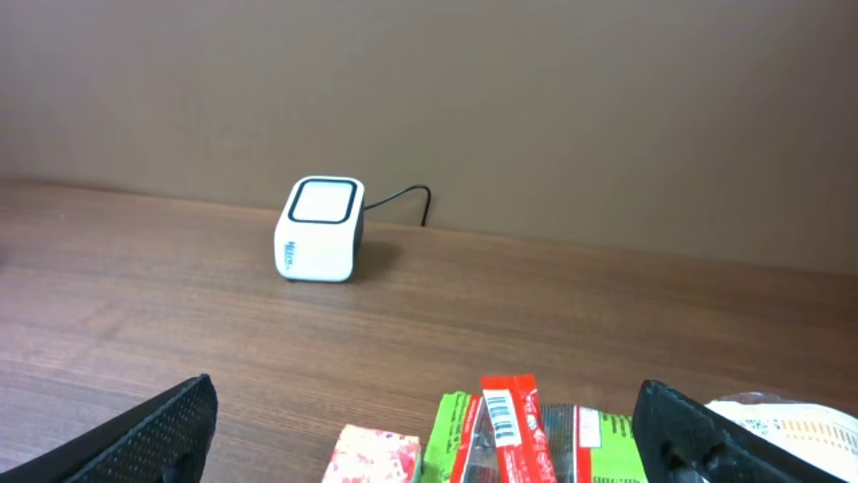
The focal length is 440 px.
Input: The red stick at (510,428) — how far ahead of the fingertips along the approach axis? No need to be exact.
Output: 11 cm
Input: How much should the hand move in the plane normal to the approach direction to point right at the red stick at (510,428)? No need to be exact.
Output: 5 cm right, 13 cm down
